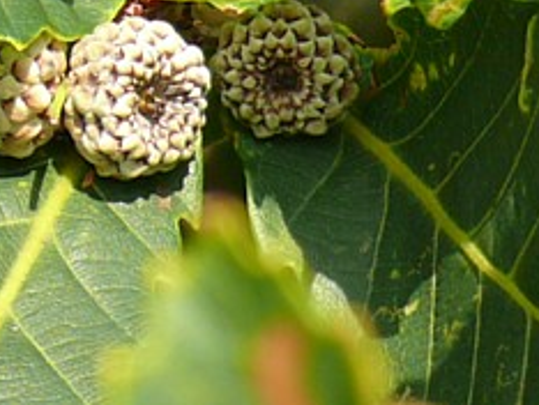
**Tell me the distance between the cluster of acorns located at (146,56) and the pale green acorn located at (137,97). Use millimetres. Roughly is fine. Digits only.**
4

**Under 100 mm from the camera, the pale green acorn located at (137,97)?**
no

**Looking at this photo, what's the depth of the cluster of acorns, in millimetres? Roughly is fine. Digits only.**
245

